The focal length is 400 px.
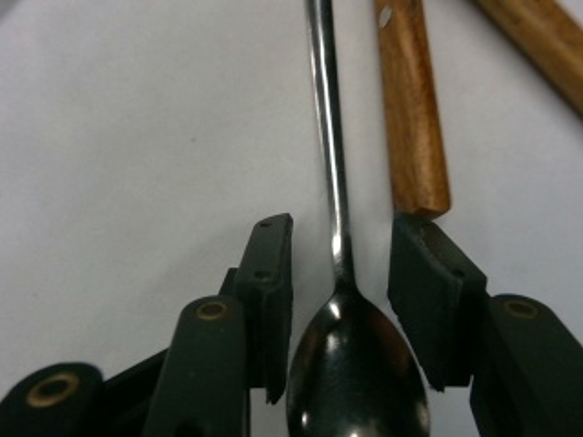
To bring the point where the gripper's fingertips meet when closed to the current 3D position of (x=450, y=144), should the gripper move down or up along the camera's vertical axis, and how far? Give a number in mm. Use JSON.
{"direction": "up", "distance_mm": 30}

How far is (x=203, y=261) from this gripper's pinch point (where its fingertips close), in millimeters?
40

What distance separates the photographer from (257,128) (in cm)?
12.0

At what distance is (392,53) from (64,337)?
12.1 centimetres

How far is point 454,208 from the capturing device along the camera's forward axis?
0.380 feet

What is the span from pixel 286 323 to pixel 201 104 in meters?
0.074

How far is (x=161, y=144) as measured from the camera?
119mm

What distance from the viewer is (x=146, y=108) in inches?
4.77

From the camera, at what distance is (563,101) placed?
0.121m

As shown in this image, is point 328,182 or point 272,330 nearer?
point 272,330

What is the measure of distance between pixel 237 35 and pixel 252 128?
3.1 centimetres

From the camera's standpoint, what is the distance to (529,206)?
0.116m

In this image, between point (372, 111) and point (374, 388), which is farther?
point (372, 111)

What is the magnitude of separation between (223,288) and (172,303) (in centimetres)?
3.6

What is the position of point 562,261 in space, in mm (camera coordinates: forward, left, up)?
(113, -80, -13)

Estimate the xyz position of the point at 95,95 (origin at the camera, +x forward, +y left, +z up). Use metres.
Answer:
(0.122, 0.059, 0.037)

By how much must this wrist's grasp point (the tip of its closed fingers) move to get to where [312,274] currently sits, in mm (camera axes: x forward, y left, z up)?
(0, 9, -8)

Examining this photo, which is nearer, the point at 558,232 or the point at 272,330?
the point at 272,330

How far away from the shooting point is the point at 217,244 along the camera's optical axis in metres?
0.115

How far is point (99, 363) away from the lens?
110 millimetres

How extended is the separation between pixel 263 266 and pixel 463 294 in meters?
0.036

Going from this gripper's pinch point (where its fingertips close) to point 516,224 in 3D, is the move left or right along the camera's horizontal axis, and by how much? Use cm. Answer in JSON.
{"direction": "right", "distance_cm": 5.3}

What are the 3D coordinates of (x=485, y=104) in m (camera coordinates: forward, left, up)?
(0.121, -0.061, 0.036)

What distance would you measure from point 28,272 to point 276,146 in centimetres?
7.9

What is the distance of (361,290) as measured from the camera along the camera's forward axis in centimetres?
11.2
